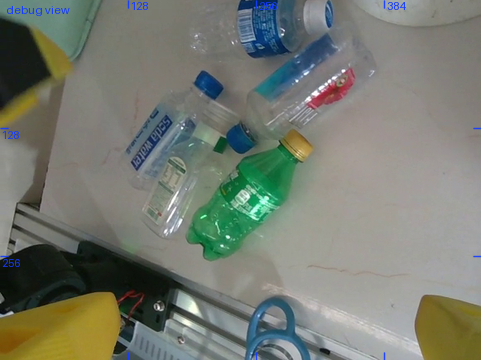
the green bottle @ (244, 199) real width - 5.4 cm
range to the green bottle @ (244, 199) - 30.9 cm
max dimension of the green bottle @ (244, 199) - 15.1 cm
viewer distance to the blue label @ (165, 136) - 37.0 cm
